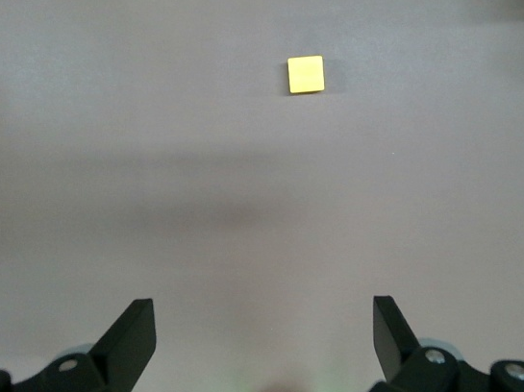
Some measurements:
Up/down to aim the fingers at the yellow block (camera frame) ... up
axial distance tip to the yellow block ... 39.9 centimeters
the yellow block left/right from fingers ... right by 4.1 centimeters
